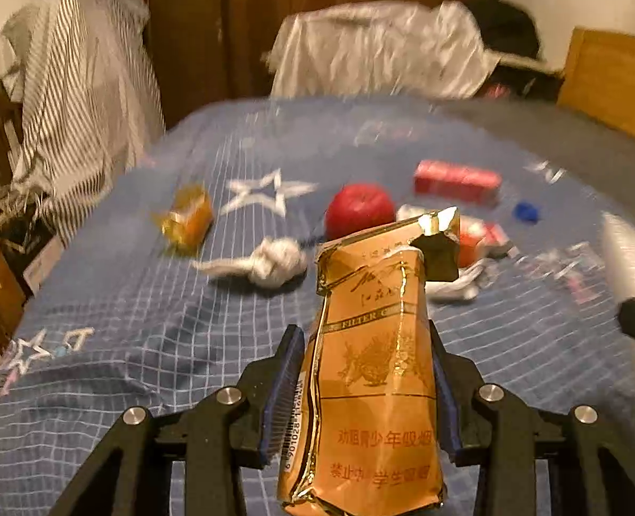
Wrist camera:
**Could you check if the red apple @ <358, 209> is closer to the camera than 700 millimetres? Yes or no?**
yes

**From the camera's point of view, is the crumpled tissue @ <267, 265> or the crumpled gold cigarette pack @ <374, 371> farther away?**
the crumpled tissue

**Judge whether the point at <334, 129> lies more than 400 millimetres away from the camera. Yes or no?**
yes

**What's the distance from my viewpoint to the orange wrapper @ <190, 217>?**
343 millimetres

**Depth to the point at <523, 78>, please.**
1223 millimetres

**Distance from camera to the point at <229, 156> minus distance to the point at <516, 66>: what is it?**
-581 millimetres

